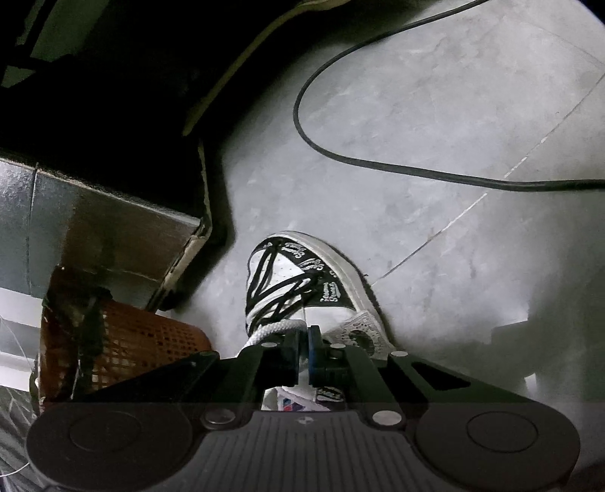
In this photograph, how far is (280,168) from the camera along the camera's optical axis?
406 millimetres

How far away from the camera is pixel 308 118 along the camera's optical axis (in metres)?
0.39

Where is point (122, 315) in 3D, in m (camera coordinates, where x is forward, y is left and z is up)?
(0.324, 0.247, -0.067)

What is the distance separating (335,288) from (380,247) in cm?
6.2

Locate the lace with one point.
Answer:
(272, 329)

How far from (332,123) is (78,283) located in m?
0.41

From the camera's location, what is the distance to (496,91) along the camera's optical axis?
0.19m

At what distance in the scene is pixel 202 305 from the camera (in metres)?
0.47

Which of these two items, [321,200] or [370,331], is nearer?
[370,331]

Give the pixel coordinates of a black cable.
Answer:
(378, 165)

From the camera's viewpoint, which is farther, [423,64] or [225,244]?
[225,244]

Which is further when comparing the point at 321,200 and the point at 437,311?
the point at 321,200

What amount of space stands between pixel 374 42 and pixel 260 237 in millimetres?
365

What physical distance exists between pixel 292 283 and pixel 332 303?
0.139 feet

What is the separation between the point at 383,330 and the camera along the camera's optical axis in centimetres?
21.9

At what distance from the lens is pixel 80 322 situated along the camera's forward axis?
0.804ft

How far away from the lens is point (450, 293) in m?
0.20

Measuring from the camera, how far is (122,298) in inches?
17.44

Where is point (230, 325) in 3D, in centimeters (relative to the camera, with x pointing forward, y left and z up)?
(40.1, 10.6, -8.7)
